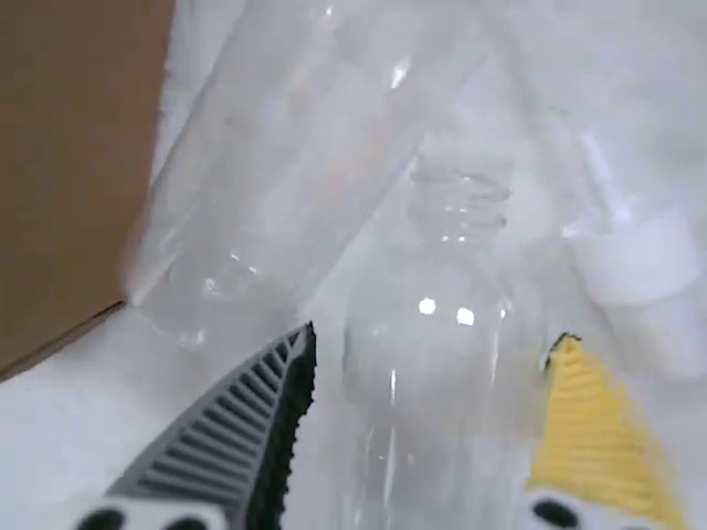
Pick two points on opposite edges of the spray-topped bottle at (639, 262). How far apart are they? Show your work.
Physical size ≈ 6.5 cm
Edge pixels: (587, 133), (687, 378)
Size in the image = √((687 − 587)² + (378 − 133)²) = 265 px
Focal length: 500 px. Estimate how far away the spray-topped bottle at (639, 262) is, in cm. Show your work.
Distance from the camera = focal length × physical size ÷ size in the image = 500 × 6.5 ÷ 265 = 12.3 cm
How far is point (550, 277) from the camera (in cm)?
12.5
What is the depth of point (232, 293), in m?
0.15
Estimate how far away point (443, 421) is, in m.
0.14
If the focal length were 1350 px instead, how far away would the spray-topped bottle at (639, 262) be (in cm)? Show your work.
Distance from the camera = focal length × physical size ÷ size in the image = 1350 × 6.5 ÷ 265 = 33.1 cm
